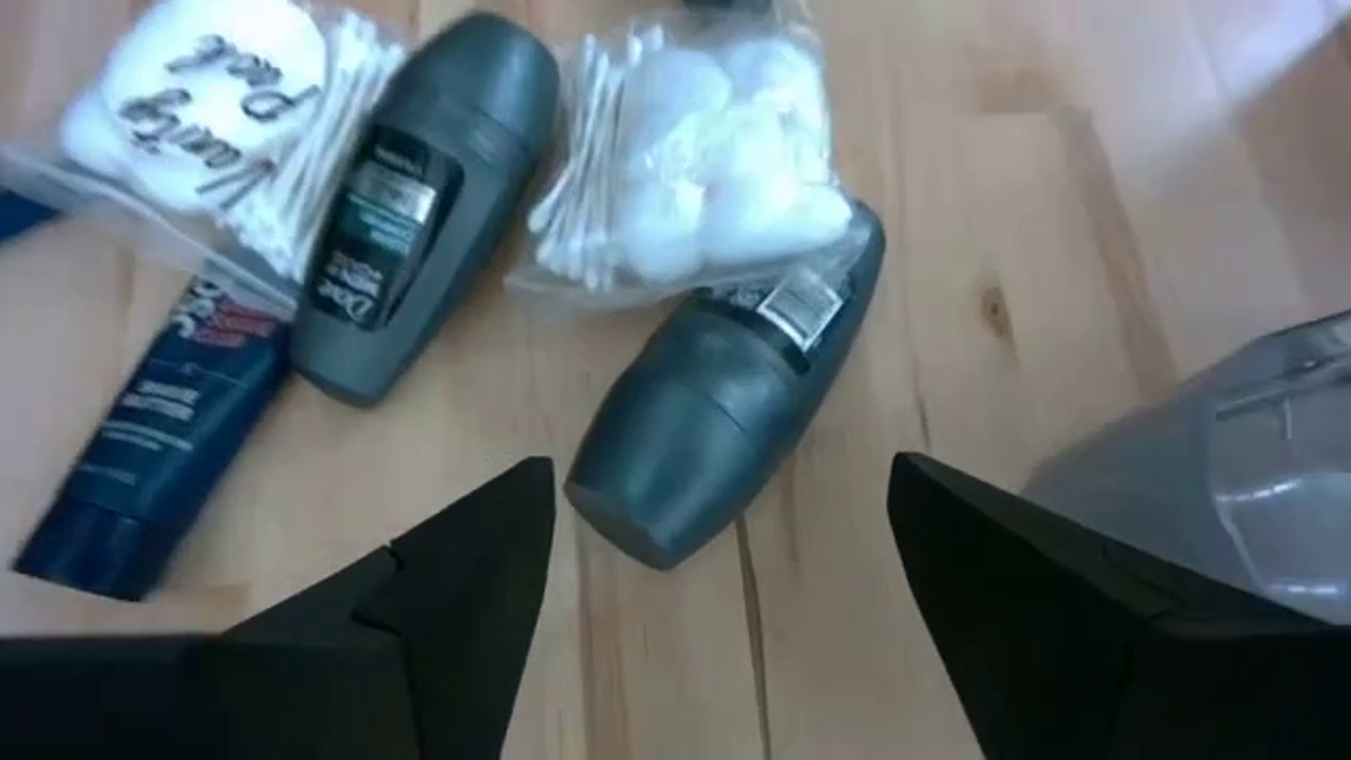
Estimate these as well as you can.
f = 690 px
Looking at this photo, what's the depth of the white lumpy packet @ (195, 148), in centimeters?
~18.9 centimeters
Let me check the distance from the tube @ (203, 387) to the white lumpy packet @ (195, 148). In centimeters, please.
~6.7 centimeters
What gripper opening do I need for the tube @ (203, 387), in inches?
~1.2 inches
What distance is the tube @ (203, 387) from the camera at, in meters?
~0.182 meters
